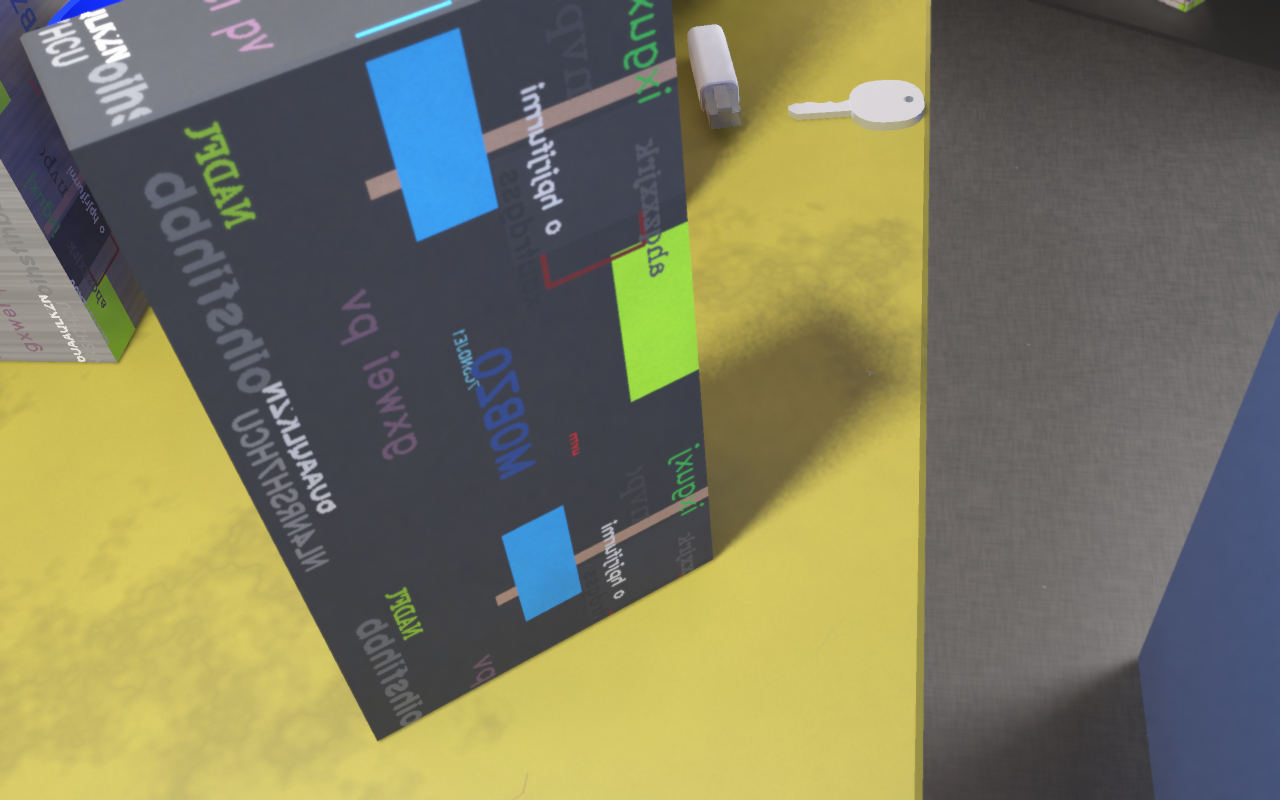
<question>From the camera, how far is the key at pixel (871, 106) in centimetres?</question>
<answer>45.6</answer>
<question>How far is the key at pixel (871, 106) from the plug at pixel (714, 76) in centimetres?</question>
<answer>6.0</answer>
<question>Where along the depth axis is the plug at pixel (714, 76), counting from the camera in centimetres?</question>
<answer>46.1</answer>
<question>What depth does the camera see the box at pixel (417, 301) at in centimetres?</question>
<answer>22.0</answer>
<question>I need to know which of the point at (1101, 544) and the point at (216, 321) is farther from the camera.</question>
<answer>point at (1101, 544)</answer>
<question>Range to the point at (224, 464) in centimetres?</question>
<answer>36.8</answer>
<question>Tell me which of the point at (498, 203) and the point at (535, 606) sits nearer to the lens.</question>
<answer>point at (498, 203)</answer>
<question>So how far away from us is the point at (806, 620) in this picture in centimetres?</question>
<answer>31.4</answer>
